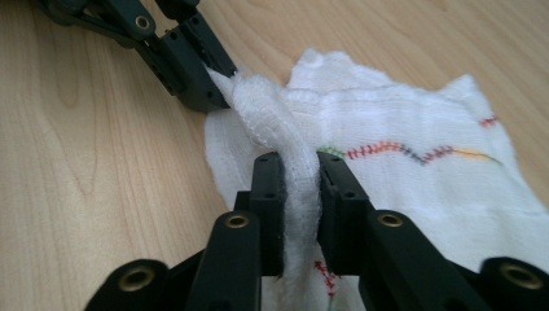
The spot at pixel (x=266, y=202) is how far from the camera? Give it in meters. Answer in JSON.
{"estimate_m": 0.069}
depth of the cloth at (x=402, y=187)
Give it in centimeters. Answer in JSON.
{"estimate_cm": 13.3}
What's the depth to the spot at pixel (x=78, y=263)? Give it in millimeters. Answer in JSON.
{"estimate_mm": 112}
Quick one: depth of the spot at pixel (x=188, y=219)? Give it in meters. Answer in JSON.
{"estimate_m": 0.128}
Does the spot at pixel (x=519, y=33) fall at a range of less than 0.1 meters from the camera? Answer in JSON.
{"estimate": false}
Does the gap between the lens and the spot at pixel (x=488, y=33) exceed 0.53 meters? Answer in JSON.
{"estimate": false}
